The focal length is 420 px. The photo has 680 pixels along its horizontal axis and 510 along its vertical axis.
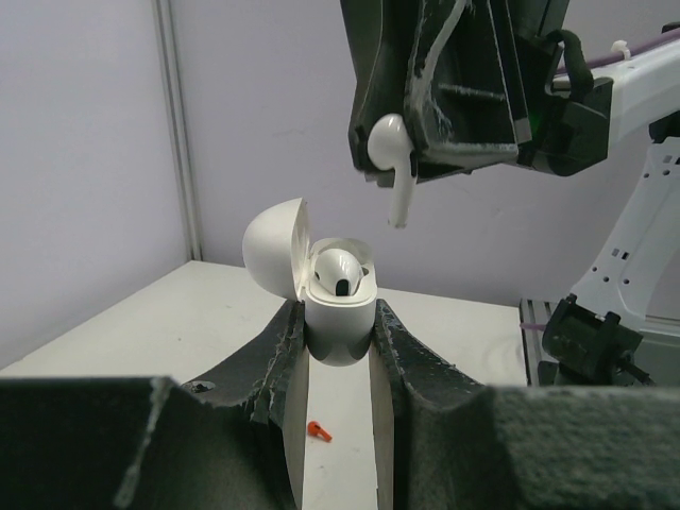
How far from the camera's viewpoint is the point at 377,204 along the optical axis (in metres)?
0.812

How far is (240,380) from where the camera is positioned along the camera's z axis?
77 millimetres

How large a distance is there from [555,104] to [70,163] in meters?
0.707

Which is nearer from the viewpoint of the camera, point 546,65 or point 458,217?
point 546,65

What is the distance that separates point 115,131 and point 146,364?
16.94 inches

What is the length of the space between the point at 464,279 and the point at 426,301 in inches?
3.90

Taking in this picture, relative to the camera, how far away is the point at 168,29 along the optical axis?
0.807m

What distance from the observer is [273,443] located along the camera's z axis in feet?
0.243

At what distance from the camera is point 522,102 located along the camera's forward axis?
0.181 m

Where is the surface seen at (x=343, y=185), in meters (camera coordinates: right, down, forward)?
(0.006, -0.145, 0.821)

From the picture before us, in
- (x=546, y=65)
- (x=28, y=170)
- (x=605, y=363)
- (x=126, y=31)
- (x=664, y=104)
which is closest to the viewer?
(x=546, y=65)

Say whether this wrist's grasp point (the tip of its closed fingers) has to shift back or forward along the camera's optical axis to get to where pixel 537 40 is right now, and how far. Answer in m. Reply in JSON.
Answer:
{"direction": "forward", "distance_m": 0.104}

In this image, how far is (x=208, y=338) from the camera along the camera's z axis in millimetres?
657

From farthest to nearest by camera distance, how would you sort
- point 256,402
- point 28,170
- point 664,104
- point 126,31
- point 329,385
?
point 126,31 > point 28,170 > point 329,385 > point 664,104 > point 256,402

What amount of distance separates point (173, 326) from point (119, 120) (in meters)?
0.389

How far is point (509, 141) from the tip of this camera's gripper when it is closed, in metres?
0.096

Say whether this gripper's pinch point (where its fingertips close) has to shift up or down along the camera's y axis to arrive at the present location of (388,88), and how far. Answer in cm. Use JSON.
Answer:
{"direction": "up", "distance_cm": 7.8}

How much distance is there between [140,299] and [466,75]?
75.9 cm

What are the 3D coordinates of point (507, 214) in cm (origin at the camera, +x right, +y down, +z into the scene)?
(29.9, -8.1, 74.5)

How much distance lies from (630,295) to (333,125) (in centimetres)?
55.8

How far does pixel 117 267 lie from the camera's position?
2.567 ft

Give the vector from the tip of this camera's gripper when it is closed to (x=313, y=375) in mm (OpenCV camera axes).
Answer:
(-36, 142, 424)

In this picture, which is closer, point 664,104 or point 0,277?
point 664,104

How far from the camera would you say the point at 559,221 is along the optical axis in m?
0.722

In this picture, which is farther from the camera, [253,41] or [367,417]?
[253,41]

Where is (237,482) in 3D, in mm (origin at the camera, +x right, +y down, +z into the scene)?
(-15, 33, 60)

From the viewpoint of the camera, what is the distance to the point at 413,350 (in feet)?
0.314
